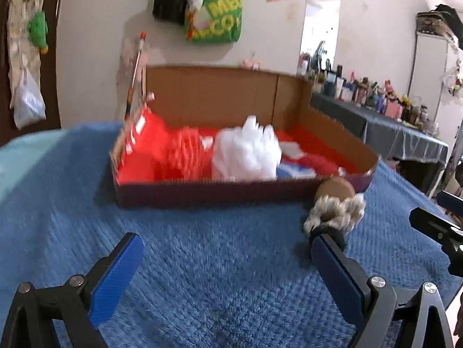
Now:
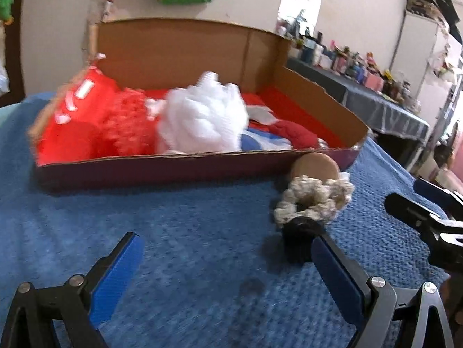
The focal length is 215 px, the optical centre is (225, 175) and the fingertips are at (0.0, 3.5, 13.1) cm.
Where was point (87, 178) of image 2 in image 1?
[157, 196]
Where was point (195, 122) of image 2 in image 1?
[243, 157]
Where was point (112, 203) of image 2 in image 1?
[177, 217]
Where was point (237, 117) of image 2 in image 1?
[273, 153]
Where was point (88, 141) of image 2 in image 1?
[150, 167]
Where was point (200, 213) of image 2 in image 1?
[247, 225]
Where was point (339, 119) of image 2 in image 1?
[355, 150]
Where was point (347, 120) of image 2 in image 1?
[361, 150]
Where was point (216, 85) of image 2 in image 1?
[257, 127]
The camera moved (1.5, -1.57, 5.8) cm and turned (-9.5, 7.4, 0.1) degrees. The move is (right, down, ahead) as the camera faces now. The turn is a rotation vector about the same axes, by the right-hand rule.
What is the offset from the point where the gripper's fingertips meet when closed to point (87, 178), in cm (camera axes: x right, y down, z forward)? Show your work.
Match in image 1: (157, 196)
Lens distortion: too large to triangulate
Depth by eye: about 15.1 cm
Right of the camera: about -11.5 cm
Down from the camera: about 0.3 cm
From the fingertips = (right, down, depth) - fingertips = (-11.5, 0.3, 15.1) - (0.0, 3.5, 13.1) = (-11.5, -3.2, 2.0) cm
Is that point where the fingertips would close? no
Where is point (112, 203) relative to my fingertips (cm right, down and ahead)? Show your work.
Match in image 1: (177, 217)
Lens distortion: too large to triangulate
Depth by eye: about 16.2 cm
Right of the camera: about -9.5 cm
Down from the camera: about 2.4 cm
From the fingertips = (right, down, depth) - fingertips = (-9.5, 2.4, 16.2) - (0.0, 3.5, 13.1) = (-9.5, -1.1, 3.1) cm
Is that point where the fingertips would close? no
